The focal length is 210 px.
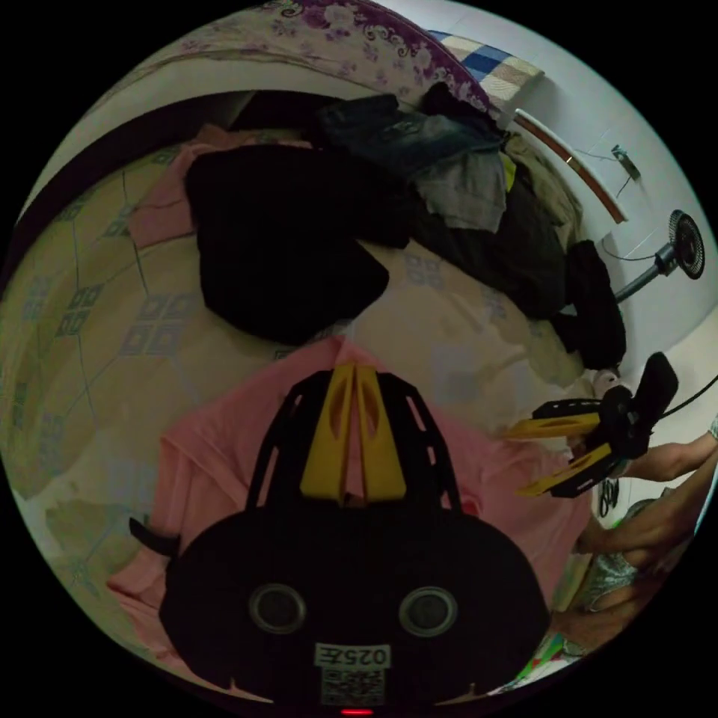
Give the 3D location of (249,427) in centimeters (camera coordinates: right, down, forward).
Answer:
(-11.0, 5.9, 18.7)

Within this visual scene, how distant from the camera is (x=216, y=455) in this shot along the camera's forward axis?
0.165 m

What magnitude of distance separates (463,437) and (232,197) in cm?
51.2

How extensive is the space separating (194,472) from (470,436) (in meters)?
0.351

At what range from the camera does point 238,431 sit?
0.181 metres

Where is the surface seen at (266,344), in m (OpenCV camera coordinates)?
(-0.112, -0.027, 0.236)

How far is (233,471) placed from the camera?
0.165m

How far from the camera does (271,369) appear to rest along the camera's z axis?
21.5 cm

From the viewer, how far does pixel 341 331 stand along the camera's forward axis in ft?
0.910

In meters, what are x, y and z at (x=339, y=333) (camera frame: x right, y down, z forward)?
(-0.027, -0.043, 0.275)

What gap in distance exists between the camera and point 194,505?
0.138 meters

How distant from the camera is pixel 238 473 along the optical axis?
0.167 meters

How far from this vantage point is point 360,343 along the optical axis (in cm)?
28.2

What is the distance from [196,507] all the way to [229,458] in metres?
0.066

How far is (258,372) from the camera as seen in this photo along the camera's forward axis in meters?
0.214
